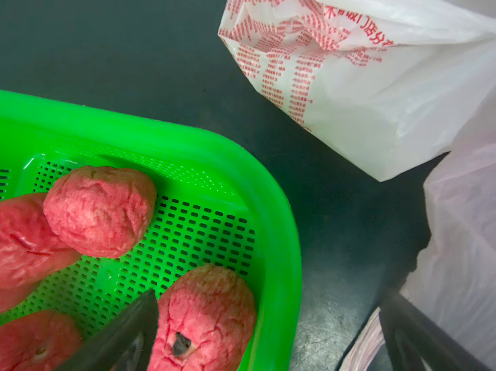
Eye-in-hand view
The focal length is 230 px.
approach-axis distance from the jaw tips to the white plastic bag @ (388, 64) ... 3.2 inches
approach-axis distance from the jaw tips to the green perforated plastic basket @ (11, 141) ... 6.2 inches
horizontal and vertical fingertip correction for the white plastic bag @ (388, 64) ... 2.9 inches to the right, then 3.3 inches up
